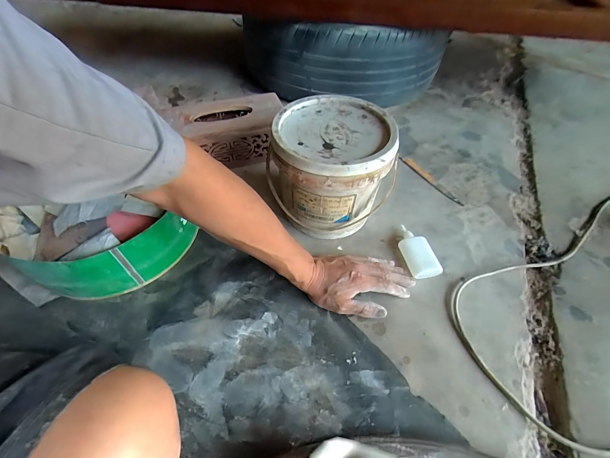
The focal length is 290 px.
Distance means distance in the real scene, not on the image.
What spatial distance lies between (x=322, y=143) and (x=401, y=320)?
289mm

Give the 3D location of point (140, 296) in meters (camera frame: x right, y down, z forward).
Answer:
(-0.251, 0.103, 0.437)

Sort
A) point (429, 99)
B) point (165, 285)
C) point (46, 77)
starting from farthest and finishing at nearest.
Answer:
point (429, 99), point (165, 285), point (46, 77)

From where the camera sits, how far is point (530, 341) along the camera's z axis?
0.426 meters

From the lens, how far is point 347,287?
40.9cm

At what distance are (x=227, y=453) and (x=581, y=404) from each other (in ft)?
1.477

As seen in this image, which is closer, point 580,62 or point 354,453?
point 354,453

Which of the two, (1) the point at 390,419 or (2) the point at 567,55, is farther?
(2) the point at 567,55

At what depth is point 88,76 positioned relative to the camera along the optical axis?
202 millimetres

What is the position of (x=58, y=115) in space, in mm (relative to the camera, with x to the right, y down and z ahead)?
(-157, -72, 182)

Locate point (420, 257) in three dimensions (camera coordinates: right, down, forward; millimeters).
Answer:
(192, 47, 474)

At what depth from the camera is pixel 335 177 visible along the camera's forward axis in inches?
15.22

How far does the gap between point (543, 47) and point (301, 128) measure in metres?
1.219

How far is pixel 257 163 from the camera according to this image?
2.118 feet

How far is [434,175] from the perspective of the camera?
2.085ft

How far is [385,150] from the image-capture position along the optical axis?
15.36 inches

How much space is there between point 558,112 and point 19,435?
1245 millimetres

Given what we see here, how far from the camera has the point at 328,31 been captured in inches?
24.16

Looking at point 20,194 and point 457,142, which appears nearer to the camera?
point 20,194

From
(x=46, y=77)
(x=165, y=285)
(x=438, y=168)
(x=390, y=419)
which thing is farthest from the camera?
(x=438, y=168)

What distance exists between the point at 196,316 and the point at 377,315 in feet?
0.856

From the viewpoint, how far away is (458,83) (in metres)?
0.882

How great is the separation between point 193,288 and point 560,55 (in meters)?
1.464
